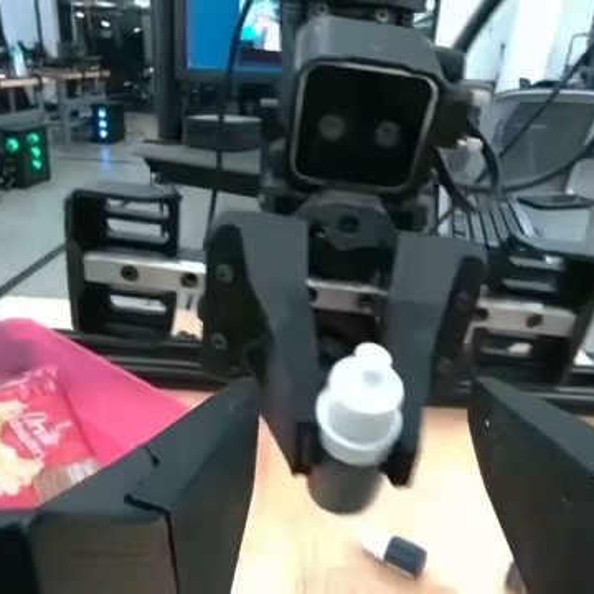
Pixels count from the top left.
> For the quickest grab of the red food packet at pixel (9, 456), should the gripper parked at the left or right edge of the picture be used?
left
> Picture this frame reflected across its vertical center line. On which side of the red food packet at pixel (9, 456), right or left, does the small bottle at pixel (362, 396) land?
left
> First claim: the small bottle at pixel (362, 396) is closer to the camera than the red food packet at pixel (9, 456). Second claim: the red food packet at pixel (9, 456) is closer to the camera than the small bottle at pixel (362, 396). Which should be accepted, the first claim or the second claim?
the first claim
